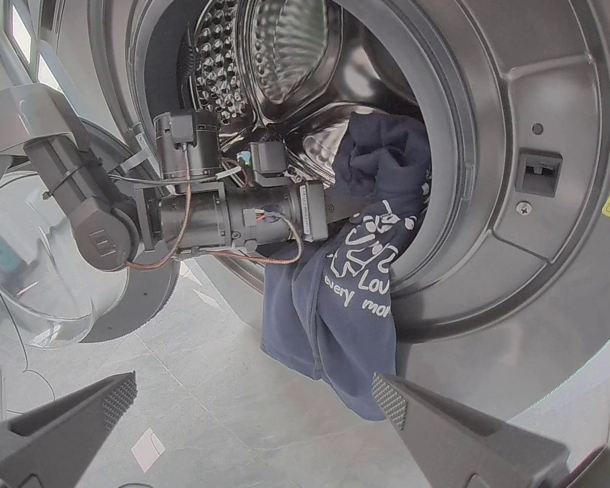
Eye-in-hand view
Input: What is the distance between the camera and pixel 448,378? Tell me briefly.
Output: 262 mm.
Input: Between pixel 216,440 and pixel 200,151, which is nearer the lens? Tell me briefly.
Output: Pixel 200,151 is nearer the lens.
Input: please estimate depth for pixel 119,447
Tell me briefly.
Output: About 422 mm.
Input: From the camera's point of view, which is nearer: pixel 230,372 or pixel 75,139? Tell me briefly.
Output: The nearer one is pixel 75,139.
Input: what depth is pixel 160,416 at
Tell me briefly.
Output: Estimated at 486 mm.
Input: So how far is pixel 216,440 from pixel 75,139? Tell me briefly.
Output: Approximately 589 mm.
